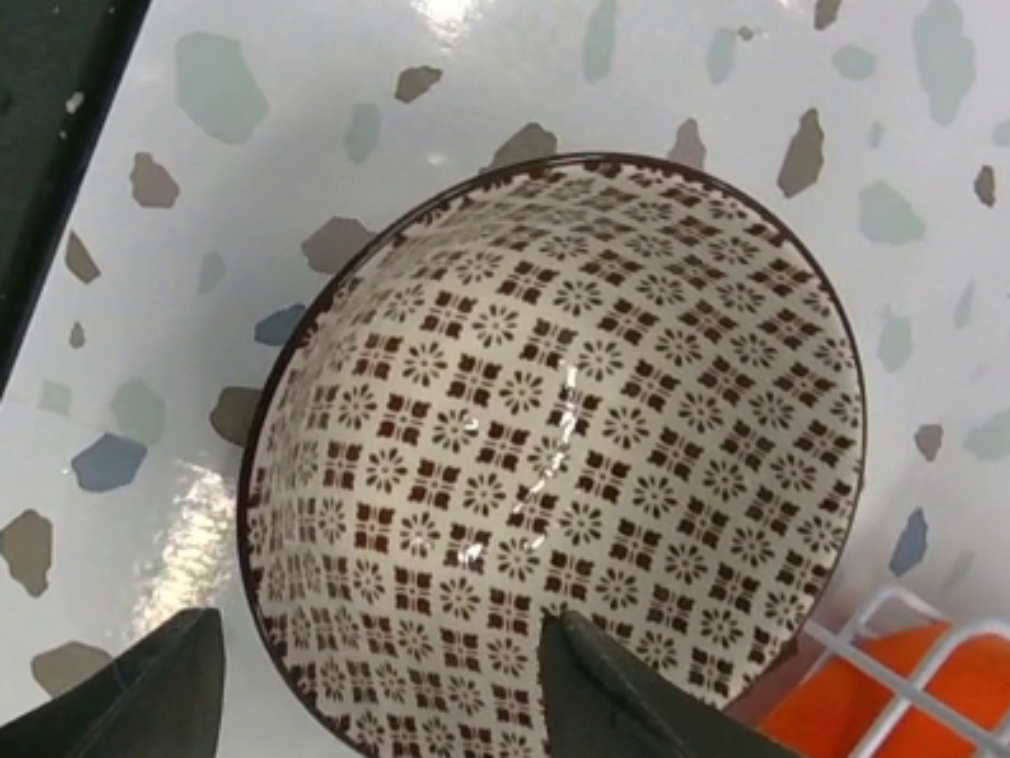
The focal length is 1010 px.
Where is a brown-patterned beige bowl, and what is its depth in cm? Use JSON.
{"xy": [573, 390], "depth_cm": 22.0}
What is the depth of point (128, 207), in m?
0.195
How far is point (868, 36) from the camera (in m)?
0.222
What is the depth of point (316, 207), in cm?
20.5
